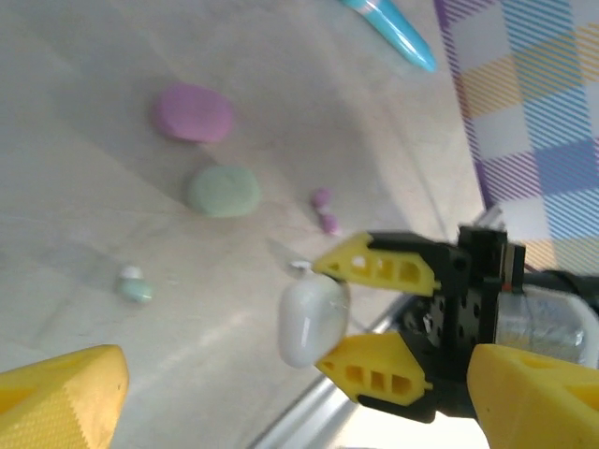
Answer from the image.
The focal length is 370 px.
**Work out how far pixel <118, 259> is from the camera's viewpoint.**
25.8 cm

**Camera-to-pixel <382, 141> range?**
48.1 cm

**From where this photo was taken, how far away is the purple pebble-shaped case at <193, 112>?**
27.7 cm

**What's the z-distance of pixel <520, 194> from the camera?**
70.1 cm

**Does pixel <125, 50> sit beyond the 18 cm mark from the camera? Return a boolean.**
true

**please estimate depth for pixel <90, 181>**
25.0 cm

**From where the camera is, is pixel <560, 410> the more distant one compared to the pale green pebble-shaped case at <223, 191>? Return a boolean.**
false

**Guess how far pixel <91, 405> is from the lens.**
8.0 cm

